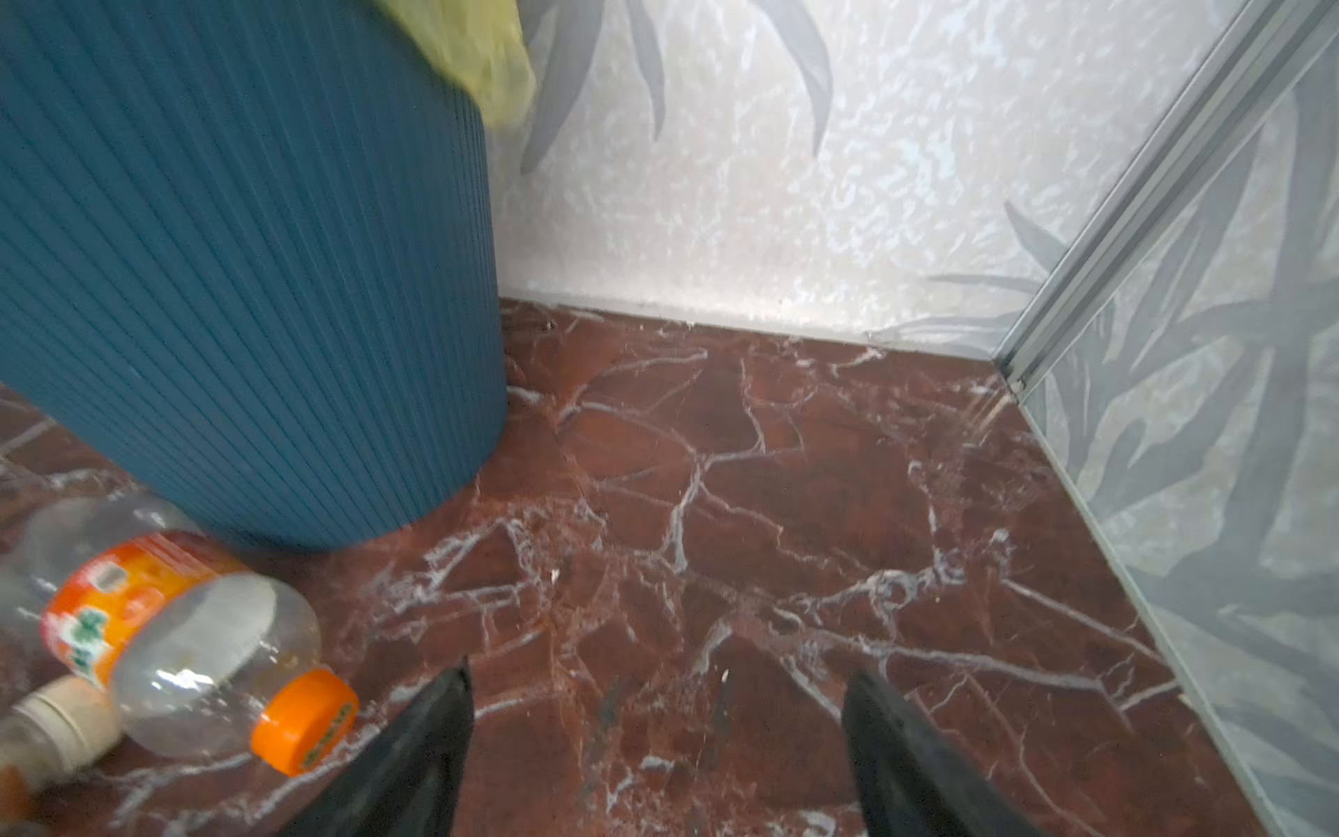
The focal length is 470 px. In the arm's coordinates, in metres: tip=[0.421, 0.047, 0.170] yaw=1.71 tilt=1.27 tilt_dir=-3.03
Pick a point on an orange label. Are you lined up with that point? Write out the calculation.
Orange label: pixel (123, 588)
Going straight down, the gripper lands at: (625, 821)
Error right in the image ≈ -0.199 m
Error up in the image ≈ 0.059 m
Image right, in the arm's axes = (cos(yaw), sin(yaw)) = (cos(1.71), sin(1.71)) = (-0.139, 0.990)
Image up, in the arm's axes = (-sin(yaw), cos(yaw)) = (-0.990, -0.139)
Move = error right · image right + error up · image up = -0.199 · (-0.139, 0.990) + 0.059 · (-0.990, -0.139) = (-0.031, -0.205) m
Target = tip + move = (0.421, 0.047) + (-0.031, -0.205) = (0.390, -0.158) m
Distance to move = √((-0.031)² + (-0.205)²) = 0.207 m
Lined up (within 0.02 m)? 0.207 ≥ 0.02, so no
